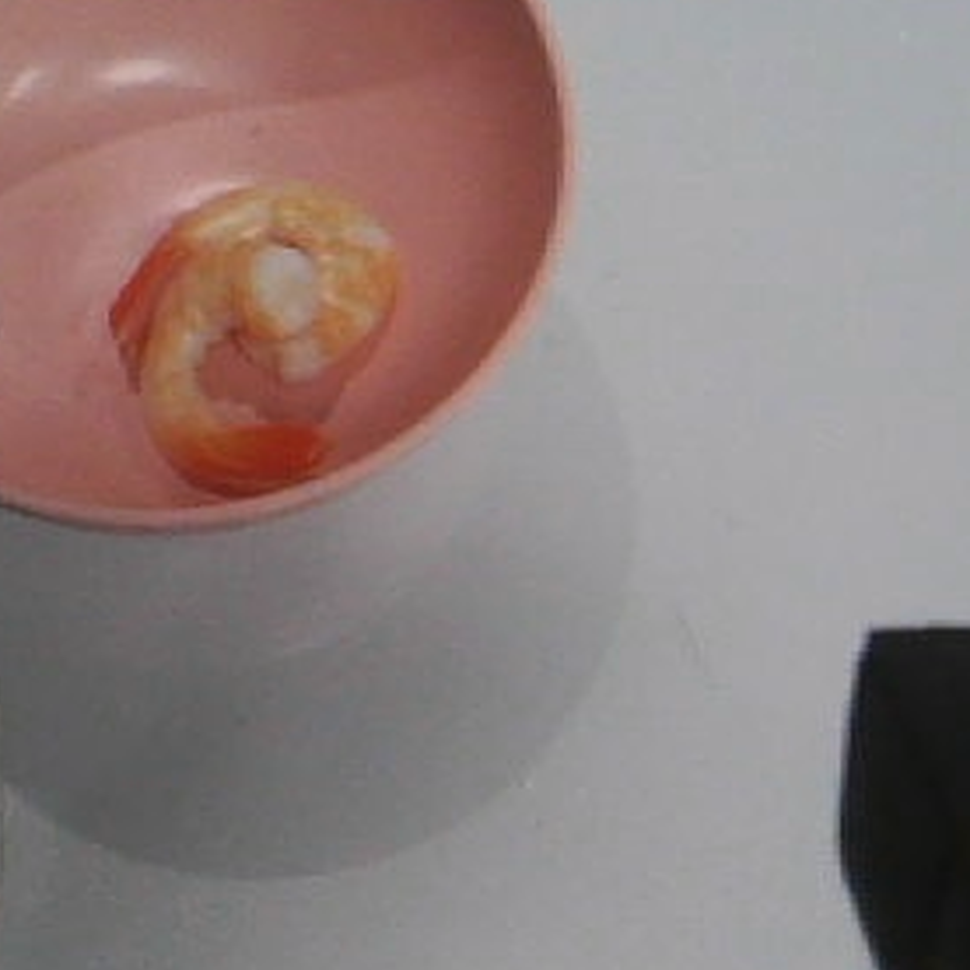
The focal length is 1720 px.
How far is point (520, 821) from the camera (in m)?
0.302
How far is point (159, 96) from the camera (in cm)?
34.0
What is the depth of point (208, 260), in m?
0.314
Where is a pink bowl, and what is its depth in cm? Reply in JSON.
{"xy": [120, 8], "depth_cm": 33.1}
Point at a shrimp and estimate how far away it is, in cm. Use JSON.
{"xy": [281, 267], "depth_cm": 30.6}
